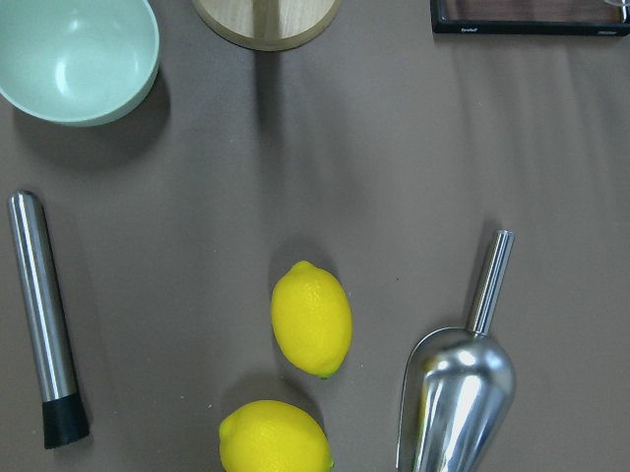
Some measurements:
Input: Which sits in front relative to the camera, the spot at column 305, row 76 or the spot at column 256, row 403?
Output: I'd say the spot at column 256, row 403.
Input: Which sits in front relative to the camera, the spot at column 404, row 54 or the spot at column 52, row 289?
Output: I'd say the spot at column 52, row 289.
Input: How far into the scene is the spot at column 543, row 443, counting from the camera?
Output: Roughly 0.406 metres from the viewpoint.
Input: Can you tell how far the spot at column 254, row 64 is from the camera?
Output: It's about 0.428 metres away.
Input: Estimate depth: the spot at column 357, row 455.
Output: Maybe 0.390 metres.
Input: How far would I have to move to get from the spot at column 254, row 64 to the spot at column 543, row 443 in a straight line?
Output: ~0.436 metres
